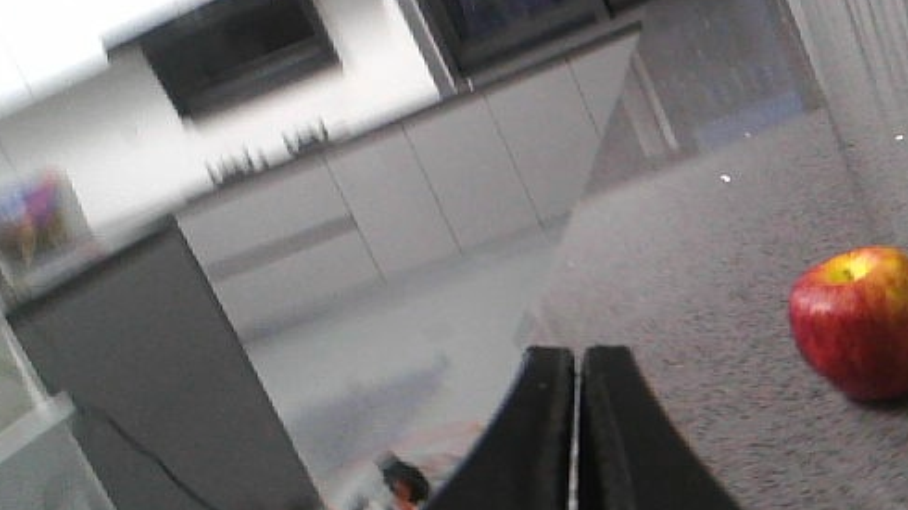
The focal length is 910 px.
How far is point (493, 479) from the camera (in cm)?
9.1
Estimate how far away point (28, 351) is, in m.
1.760
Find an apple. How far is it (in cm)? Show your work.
Pixel: (870, 325)
Edge pixels: (839, 254), (903, 394)
Size in the image = √((903 − 839)² + (394 − 254)²) = 154 px
True size ≈ 7.3 cm
Depth = focal length × true size / size in the image = 910 × 7.3 / 154 = 43.1 cm
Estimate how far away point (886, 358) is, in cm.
41.9
